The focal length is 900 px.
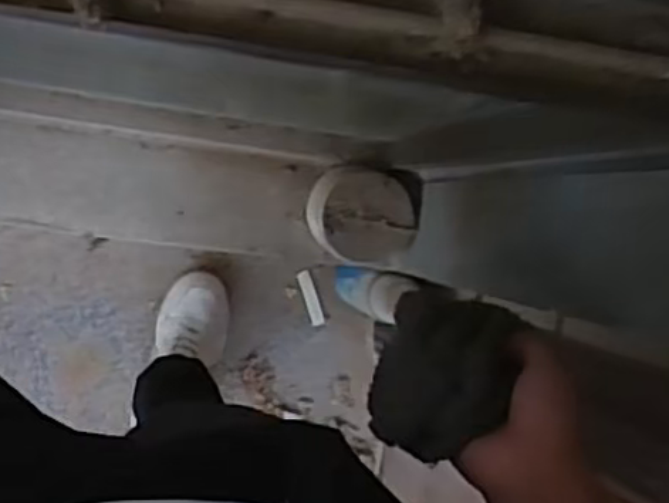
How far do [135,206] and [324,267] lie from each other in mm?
425

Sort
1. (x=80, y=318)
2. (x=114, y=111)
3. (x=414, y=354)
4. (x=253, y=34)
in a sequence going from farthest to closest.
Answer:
(x=80, y=318), (x=114, y=111), (x=414, y=354), (x=253, y=34)

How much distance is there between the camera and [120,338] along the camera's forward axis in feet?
4.35

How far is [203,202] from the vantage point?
1.02 m

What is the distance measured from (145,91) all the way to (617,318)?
607 millimetres

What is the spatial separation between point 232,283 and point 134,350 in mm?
180

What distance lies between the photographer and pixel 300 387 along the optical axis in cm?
139.4

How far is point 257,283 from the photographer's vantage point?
1348mm

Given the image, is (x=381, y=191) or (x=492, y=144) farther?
(x=381, y=191)

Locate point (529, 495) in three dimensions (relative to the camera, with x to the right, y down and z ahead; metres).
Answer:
(0.102, 0.129, 0.480)

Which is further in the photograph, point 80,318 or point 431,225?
point 80,318

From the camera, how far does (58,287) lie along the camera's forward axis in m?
1.28

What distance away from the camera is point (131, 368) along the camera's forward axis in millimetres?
1331

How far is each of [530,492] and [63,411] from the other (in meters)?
0.94

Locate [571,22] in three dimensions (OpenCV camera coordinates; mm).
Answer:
(106, -104, 432)

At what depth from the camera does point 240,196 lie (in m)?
1.03

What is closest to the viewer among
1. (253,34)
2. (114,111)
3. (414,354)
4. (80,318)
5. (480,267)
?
(253,34)

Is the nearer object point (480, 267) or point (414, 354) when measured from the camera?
point (414, 354)

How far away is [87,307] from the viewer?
51.32 inches

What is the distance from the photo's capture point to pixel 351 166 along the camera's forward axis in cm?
102.5

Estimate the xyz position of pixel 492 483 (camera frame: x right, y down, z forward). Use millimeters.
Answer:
(86, 128, 501)

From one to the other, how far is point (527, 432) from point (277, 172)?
58.1cm

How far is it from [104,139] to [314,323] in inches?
20.28
